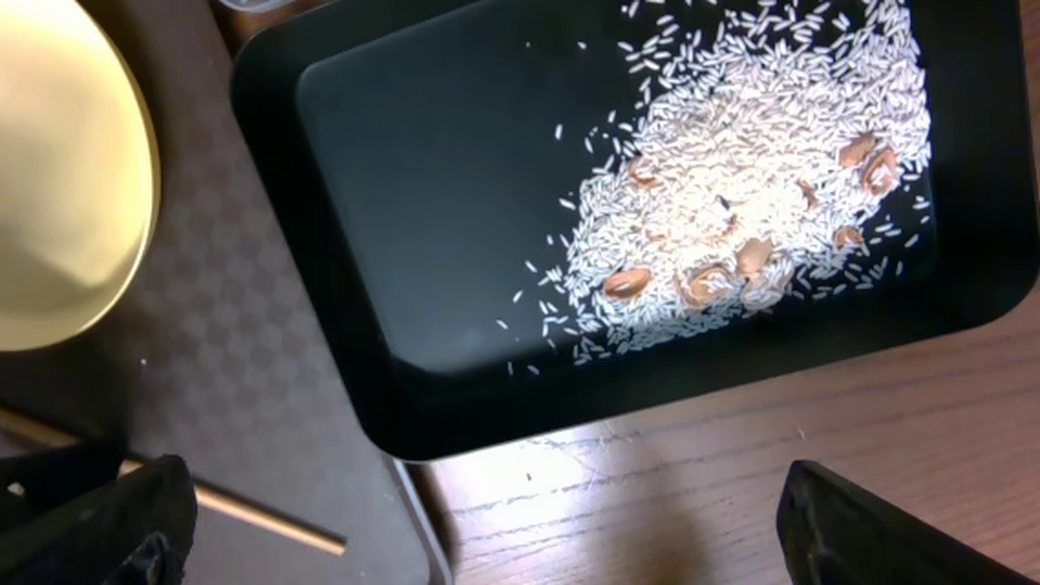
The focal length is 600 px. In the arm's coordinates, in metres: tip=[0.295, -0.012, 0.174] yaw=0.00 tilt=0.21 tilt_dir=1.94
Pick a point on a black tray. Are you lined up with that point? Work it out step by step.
Black tray: at (404, 92)
Going straight down, the gripper lands at: (512, 276)
Error right in the image ≈ -0.047 m
Error up in the image ≈ 0.081 m
Image right, in the arm's axes = (cos(yaw), sin(yaw)) = (cos(0.00), sin(0.00)) = (1.000, 0.000)
Image up, in the arm's axes = (-sin(yaw), cos(yaw)) = (0.000, 1.000)
Move = error right × image right + error up × image up = -0.047 × (1.000, 0.000) + 0.081 × (0.000, 1.000) = (-0.047, 0.081) m
Target = tip + move = (0.295, -0.012) + (-0.047, 0.081) = (0.248, 0.069) m
Distance to move = √((-0.047)² + 0.081²) = 0.094 m
Lined up (within 0.02 m)? 0.094 ≥ 0.02, so no
